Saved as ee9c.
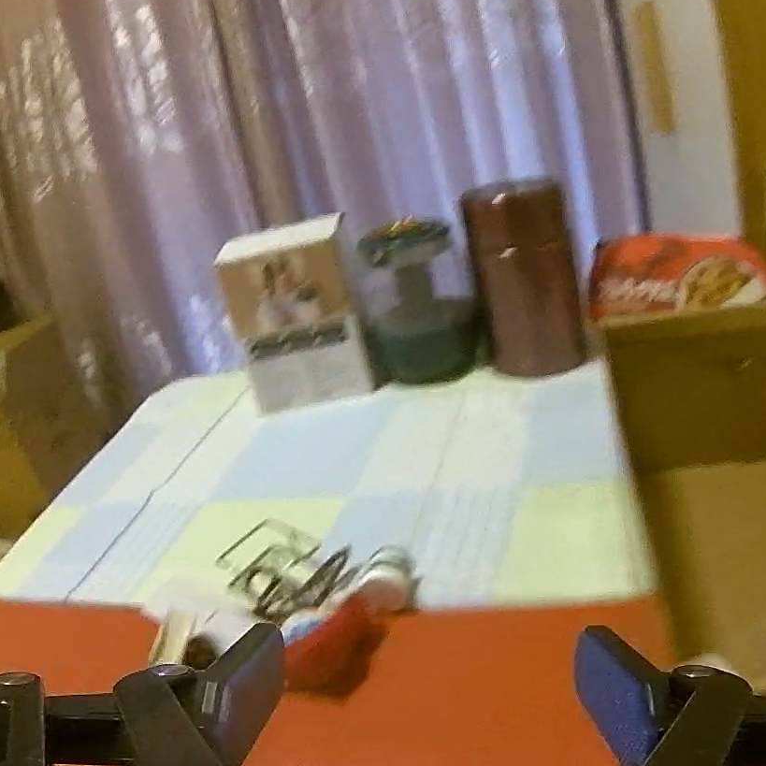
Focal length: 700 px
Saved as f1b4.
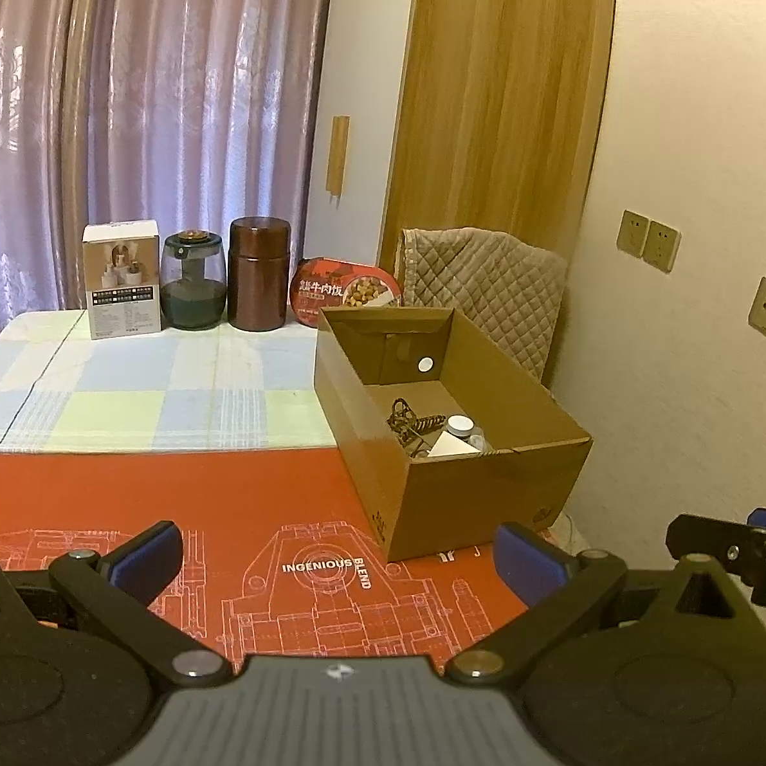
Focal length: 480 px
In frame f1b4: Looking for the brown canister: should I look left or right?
Left.

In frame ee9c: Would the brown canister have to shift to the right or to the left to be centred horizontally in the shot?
Left.

